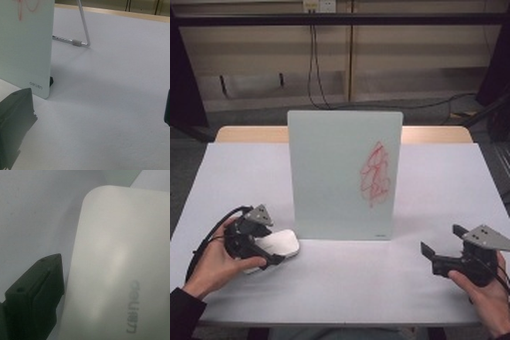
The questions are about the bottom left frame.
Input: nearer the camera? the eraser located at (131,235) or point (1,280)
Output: eraser located at (131,235)
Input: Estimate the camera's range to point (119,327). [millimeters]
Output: 80
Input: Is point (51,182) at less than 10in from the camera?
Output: Yep
